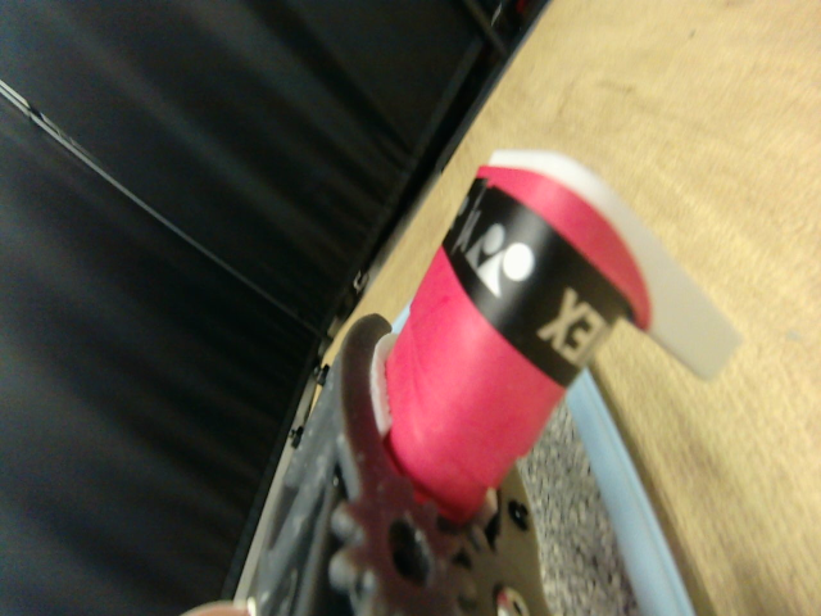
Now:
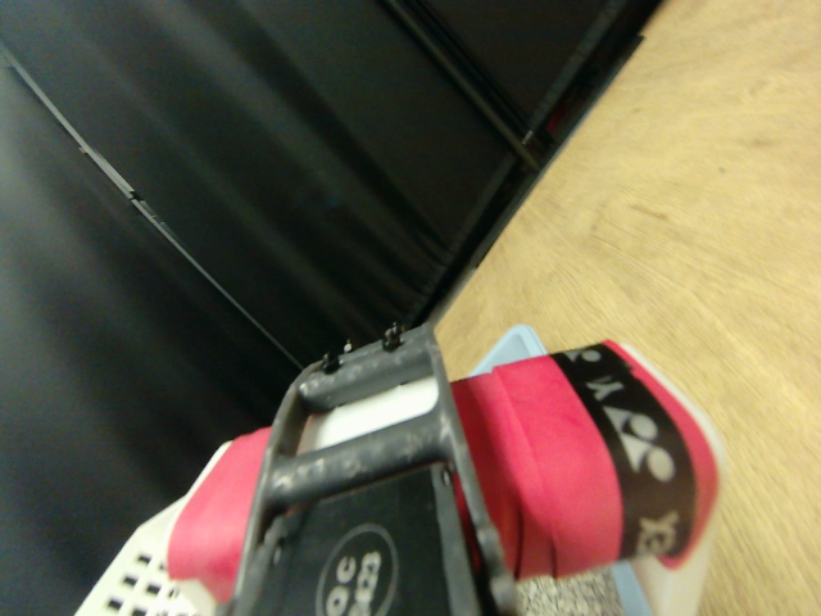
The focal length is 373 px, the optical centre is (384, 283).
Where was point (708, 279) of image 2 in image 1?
[670, 147]
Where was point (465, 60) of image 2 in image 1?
out of view
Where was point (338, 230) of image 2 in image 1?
[292, 136]
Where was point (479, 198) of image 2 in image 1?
[442, 94]
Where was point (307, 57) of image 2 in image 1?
out of view
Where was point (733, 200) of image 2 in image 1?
[700, 65]
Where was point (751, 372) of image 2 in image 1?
[704, 231]
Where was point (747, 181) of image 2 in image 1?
[716, 43]
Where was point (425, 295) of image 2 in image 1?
[390, 204]
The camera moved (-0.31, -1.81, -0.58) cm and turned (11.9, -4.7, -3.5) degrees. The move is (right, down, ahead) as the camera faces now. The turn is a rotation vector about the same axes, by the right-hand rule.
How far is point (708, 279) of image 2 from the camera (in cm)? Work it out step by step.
In image 1: (670, 147)
Lens distortion: small
Without the rotation = (670, 147) rotated by (-11.9, 4.7, 3.5) degrees = (712, 242)
Shift in y = 242 − 279 = -37 px
Pixels from centre = 242 − 283 = -41 px
Depth = (focal length × move down − pixels from centre × move ahead) / shift = (373 × (-1.81) − (-41) × (-0.58)) / (-37) = (-675.13 − 23.78) / (-37) = -698.91 / (-37) = 18.9 cm
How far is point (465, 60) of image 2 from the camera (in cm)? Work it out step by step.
In image 1: out of view, so can't triangulate
Estimated depth ≈ 46.6 cm
